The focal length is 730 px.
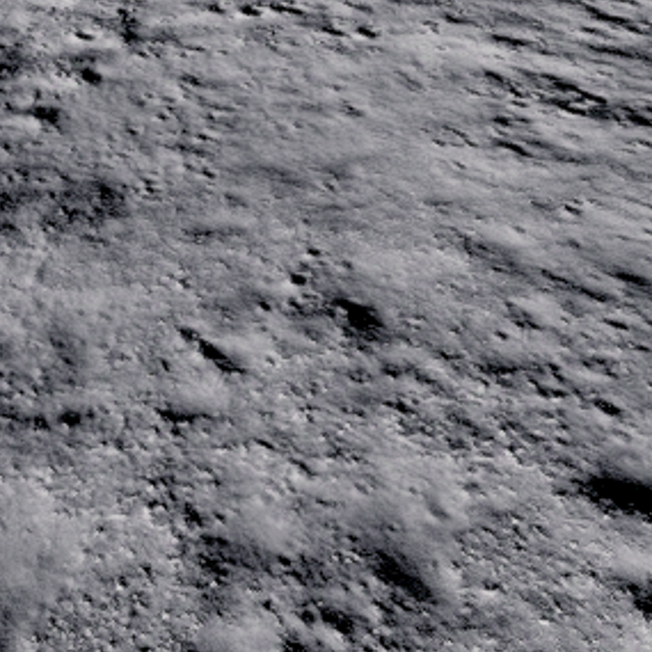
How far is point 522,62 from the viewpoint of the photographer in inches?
651

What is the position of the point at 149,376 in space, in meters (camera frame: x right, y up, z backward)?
(-2.31, -0.63, -10.17)

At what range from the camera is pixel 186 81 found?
17389mm

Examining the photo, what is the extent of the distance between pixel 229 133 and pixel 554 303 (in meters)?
8.08

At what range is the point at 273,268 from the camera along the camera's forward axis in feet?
38.3

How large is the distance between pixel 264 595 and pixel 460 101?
11.4m

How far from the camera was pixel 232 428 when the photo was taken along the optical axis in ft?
30.5

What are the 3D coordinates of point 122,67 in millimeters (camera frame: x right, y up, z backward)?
(-5009, 6497, -18361)

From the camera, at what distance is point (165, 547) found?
8.17m

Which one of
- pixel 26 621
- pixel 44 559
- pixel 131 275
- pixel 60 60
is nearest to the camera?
pixel 26 621

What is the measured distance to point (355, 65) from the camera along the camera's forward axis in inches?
679

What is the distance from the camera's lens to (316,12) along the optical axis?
20.2 meters

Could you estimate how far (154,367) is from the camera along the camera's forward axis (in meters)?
10.3

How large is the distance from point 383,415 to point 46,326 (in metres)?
5.33

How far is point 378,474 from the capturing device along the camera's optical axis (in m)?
8.49

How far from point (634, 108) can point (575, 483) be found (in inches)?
380

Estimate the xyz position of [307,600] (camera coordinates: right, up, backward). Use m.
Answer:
(-0.14, -2.67, -7.50)

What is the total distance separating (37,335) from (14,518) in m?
3.19

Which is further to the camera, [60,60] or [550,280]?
[60,60]

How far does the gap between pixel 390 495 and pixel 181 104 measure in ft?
37.4

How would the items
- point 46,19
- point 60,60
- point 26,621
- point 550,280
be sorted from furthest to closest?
point 46,19 → point 60,60 → point 550,280 → point 26,621

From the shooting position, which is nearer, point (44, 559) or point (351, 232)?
point (44, 559)

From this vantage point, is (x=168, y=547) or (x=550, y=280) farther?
(x=550, y=280)
